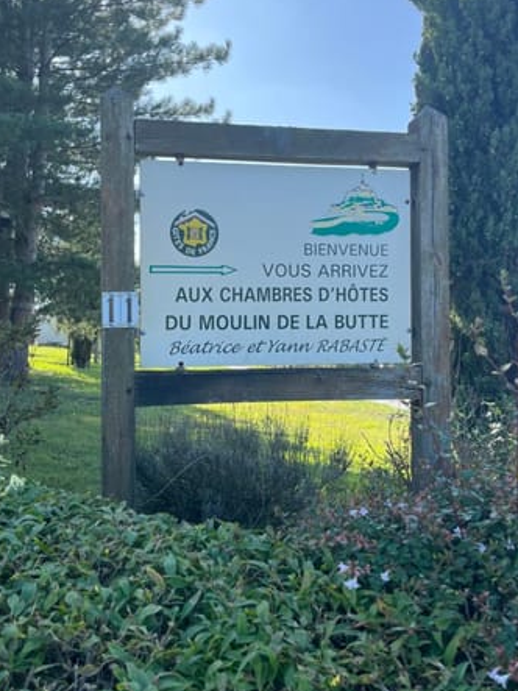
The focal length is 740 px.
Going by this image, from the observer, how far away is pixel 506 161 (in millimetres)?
6390

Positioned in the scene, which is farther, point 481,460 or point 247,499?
point 247,499

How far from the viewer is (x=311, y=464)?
5038 millimetres

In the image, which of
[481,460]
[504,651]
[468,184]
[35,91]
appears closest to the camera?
[504,651]

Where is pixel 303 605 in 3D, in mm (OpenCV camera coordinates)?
(107, 625, 1846)

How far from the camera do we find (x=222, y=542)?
2.19m

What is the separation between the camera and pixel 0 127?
30.5 feet

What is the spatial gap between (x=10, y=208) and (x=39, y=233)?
175 centimetres

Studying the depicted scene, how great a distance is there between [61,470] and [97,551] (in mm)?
4441

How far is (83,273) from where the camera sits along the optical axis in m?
11.3

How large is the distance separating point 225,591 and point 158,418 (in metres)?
4.39

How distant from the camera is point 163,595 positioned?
6.00 ft

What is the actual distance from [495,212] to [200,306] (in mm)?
3632

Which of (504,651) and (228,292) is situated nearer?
(504,651)

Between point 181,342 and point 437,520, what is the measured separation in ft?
6.97

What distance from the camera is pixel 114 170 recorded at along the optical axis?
372cm

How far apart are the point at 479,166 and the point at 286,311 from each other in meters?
3.35

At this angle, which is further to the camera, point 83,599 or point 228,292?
point 228,292

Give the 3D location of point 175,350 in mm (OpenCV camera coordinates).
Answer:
(-437, 22, 3905)

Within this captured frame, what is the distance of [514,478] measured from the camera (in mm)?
2159

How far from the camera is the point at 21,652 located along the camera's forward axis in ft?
5.17

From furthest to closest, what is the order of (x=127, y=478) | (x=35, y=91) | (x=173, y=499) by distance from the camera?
(x=35, y=91) → (x=173, y=499) → (x=127, y=478)

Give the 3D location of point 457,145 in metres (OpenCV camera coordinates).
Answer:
(1.80, -1.81, 6.63)
